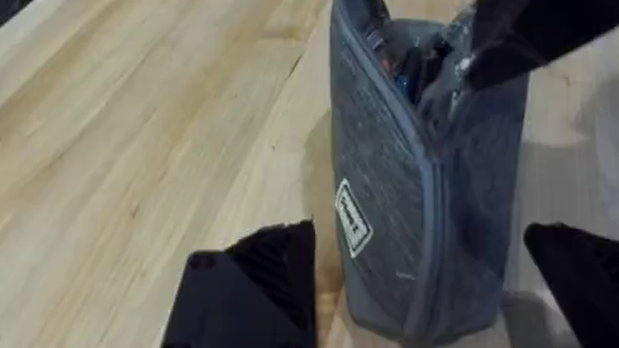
Which lies at the greater depth: the bag @ (396, 220) or the point at (593, 174)? Tell me briefly. I'd go with the point at (593, 174).
Along the viewing direction, how far away is the point at (13, 234)? Tell me briefly. I'd estimate 11.9 in.
what is distance between the bag @ (396, 220) and the point at (194, 44)
Tell me briefly. I get 11.7 in.
Depth to the point at (468, 227), please. Tell me briefly. The depth is 7.8 in.
